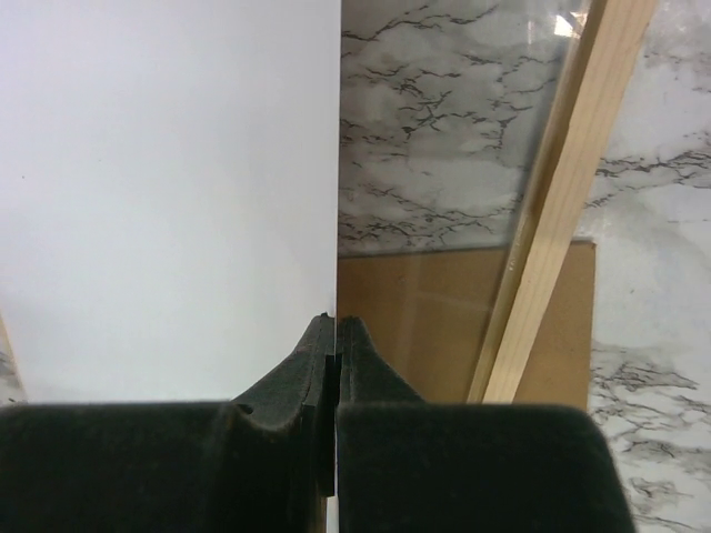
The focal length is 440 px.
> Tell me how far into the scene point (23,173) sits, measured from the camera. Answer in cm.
around 22.7 centimetres
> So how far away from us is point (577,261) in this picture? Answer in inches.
around 8.2 inches
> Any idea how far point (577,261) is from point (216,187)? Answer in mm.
around 173 millimetres
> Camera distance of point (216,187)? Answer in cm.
around 20.0 centimetres
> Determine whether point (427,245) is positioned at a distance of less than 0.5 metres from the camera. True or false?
true
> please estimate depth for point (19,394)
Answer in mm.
around 378 millimetres
